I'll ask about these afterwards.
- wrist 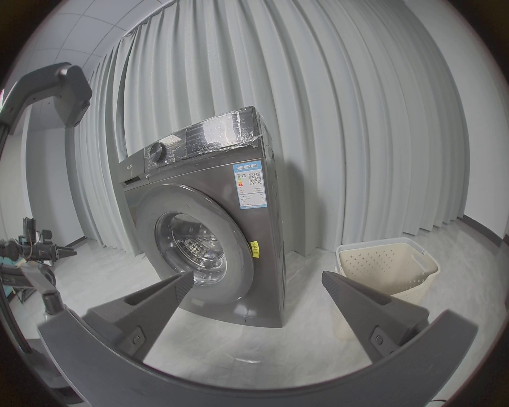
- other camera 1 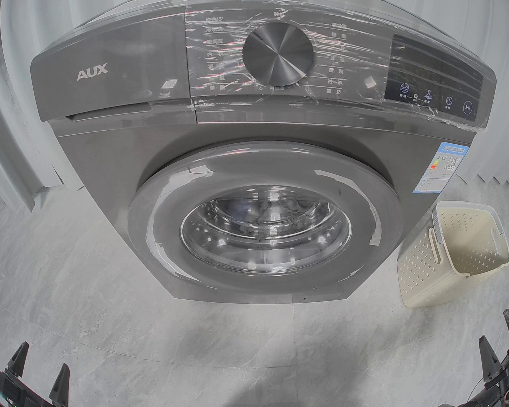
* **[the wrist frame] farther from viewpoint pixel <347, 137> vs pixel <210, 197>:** pixel <347, 137>
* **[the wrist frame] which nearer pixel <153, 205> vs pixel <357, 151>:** pixel <153, 205>
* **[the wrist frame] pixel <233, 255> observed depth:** 15 inches
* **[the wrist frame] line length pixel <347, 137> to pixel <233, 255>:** 36 inches
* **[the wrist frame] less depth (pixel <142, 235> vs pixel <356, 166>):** pixel <142, 235>
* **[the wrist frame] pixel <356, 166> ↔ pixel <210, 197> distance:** 35 inches
